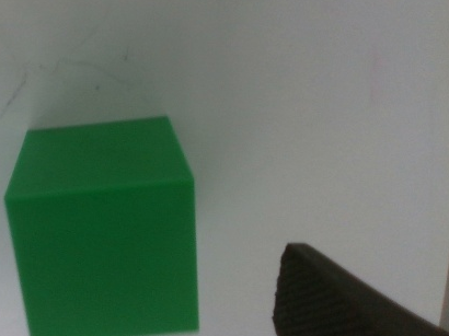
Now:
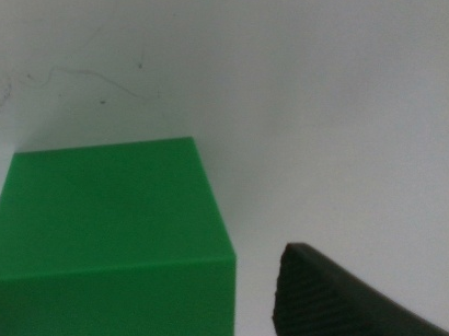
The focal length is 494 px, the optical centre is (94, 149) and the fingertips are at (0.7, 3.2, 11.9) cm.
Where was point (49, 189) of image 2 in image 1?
[56, 150]
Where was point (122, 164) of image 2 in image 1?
[112, 133]
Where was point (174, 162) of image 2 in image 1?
[152, 130]
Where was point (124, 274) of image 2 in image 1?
[110, 194]
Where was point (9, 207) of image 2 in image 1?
[25, 162]
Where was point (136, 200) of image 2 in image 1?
[121, 153]
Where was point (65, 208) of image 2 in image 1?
[67, 160]
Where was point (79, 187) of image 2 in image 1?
[78, 148]
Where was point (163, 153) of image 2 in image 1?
[144, 126]
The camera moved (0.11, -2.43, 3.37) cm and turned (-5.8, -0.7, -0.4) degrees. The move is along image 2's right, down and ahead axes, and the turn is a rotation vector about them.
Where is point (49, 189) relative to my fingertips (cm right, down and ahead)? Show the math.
In image 1: (56, 150)
Lens distortion: small
With the camera's turn undone = (56, 150) rotated by (5.8, 0.7, 0.4) degrees = (62, 100)
Shift in y = 100 - 189 = -89 px
Pixels from centre = 100 - 149 = -49 px
Depth = (focal length * move down - pixels from centre * move ahead) / shift = (494 * (-2.43) - (-49) * 3.37) / (-89) = (-1200.42 - (-165.13)) / (-89) = -1035.29 / (-89) = 11.6 cm
Right of the camera = (x - centre x) * depth / focal length = (49 - 94) * 11.6 / 494 = -1.1 cm
Down from the camera = (y - centre y) * depth / focal length = (189 - 149) * 11.6 / 494 = 0.9 cm
From the fingertips = (right, down, depth) - fingertips = (-1.1, 0.9, 11.6) - (0.7, 3.2, 11.9) = (-1.8, -2.3, -0.3) cm
Between the fingers? no
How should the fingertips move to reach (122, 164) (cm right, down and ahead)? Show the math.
In image 1: (112, 133)
Lens distortion: small
With the camera's turn undone = (112, 133) rotated by (5.8, 0.7, 0.4) degrees = (119, 83)
Shift in y = 83 - 164 = -81 px
Pixels from centre = 83 - 149 = -66 px
Depth = (focal length * move down - pixels from centre * move ahead) / shift = (494 * (-2.43) - (-66) * 3.37) / (-81) = (-1200.42 - (-222.42)) / (-81) = -978 / (-81) = 12.1 cm
Right of the camera = (x - centre x) * depth / focal length = (122 - 94) * 12.1 / 494 = 0.7 cm
Down from the camera = (y - centre y) * depth / focal length = (164 - 149) * 12.1 / 494 = 0.4 cm
From the fingertips = (right, down, depth) - fingertips = (0.7, 0.4, 12.1) - (0.7, 3.2, 11.9) = (0.0, -2.8, 0.2) cm
Between the fingers? no
